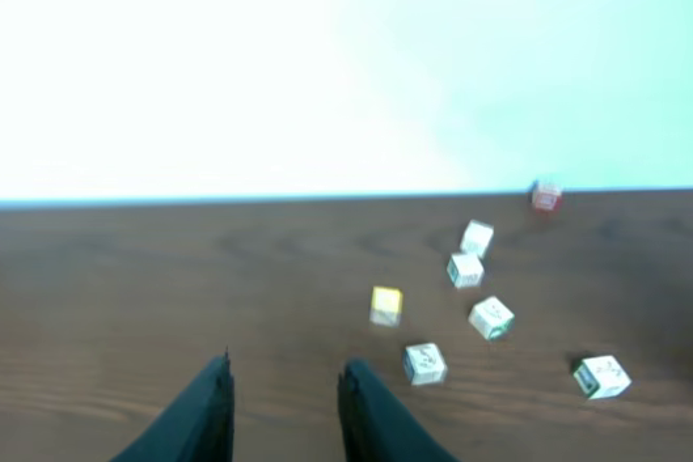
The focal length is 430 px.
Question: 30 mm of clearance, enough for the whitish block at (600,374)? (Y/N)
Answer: N.

